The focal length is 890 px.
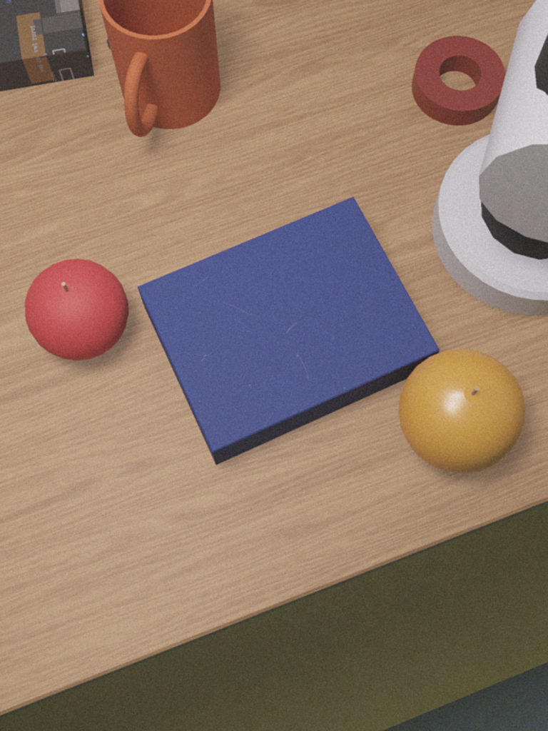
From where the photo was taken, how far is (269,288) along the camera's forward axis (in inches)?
23.65

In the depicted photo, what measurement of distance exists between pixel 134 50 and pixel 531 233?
290 millimetres

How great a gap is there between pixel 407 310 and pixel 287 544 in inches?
6.83

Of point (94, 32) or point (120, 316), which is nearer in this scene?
point (120, 316)

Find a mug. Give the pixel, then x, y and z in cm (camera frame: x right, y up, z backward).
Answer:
(163, 61), at (-7.5, 20.8, -61.1)

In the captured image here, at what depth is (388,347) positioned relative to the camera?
58.7cm

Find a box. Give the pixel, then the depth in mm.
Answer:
(286,328), 591 mm

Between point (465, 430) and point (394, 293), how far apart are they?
0.113 metres

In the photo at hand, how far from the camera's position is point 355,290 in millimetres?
600

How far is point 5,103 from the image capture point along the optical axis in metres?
0.694

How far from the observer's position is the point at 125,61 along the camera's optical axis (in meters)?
0.623

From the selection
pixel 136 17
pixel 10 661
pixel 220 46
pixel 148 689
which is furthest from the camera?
pixel 148 689

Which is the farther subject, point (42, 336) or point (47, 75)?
point (47, 75)

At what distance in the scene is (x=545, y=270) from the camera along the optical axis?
608 mm

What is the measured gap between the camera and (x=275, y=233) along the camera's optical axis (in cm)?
61.4

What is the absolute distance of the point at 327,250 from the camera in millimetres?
610

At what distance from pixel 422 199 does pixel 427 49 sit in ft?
0.399

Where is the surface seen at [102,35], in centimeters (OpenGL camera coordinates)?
(-13.7, 26.4, -71.5)

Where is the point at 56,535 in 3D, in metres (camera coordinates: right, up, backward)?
(-0.142, -0.111, -0.583)
